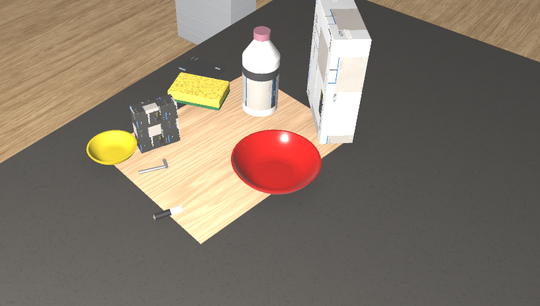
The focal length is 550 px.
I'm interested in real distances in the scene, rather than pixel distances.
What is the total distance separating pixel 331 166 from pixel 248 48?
257 millimetres

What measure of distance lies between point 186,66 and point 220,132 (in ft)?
0.743

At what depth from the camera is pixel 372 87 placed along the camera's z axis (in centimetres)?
112.3

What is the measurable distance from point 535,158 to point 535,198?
0.103m

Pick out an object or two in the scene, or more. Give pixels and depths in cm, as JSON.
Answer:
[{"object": "box", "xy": [155, 123], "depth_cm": 92.4}, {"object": "bottle", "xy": [260, 75], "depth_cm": 97.3}, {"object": "bowl", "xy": [276, 161], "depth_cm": 94.3}]

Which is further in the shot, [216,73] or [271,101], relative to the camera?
[216,73]

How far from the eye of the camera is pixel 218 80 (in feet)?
3.534

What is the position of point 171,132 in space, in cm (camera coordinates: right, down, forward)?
(-17.2, -3.6, 95.5)

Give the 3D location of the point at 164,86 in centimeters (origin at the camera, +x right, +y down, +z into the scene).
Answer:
(-21.2, -13.4, 109.8)

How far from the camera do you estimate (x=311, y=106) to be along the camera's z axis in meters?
1.054

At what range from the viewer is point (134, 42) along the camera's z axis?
2.523 meters

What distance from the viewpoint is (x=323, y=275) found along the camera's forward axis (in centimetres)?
77.9

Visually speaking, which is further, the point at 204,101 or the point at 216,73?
the point at 216,73

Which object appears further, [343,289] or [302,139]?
[302,139]

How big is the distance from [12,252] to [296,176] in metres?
0.449

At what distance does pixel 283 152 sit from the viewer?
0.951 metres

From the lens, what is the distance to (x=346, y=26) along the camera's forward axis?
873 millimetres

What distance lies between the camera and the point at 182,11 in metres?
2.461
